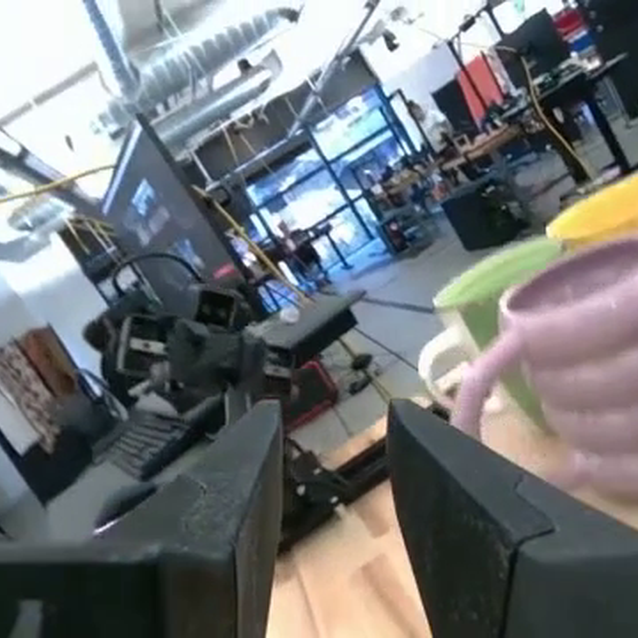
- After exchanging the two side halves of this picture, would the left half contain the mug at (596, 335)?
- Yes
- Swiping the mug away from the gripper: right or left, from the camera's view?
- Right
